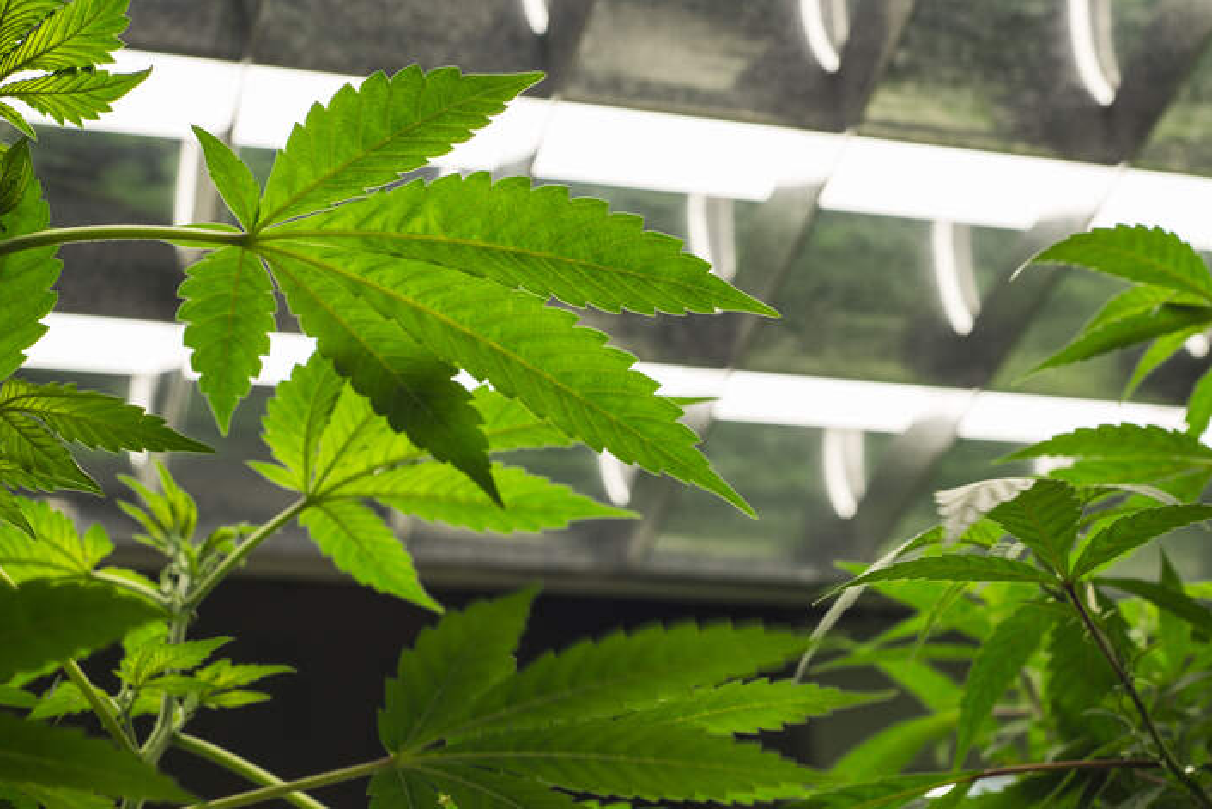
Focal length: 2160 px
| measured distance the bright green foliage at (533, 243) to the green leaflet at (515, 354) | 2 centimetres |
| measured distance the spot at pixel (380, 268) to the spot at pixel (205, 328) | 4 centimetres |
| measured distance the spot at pixel (570, 366) to the spot at pixel (335, 433) | 12 centimetres |
| range to the bright green foliage at (533, 243) | 44 centimetres |
| the spot at pixel (570, 366) observed depth | 44 centimetres |
| proximity winner the spot at pixel (335, 433) vs the spot at pixel (380, 268) | The spot at pixel (380, 268) |
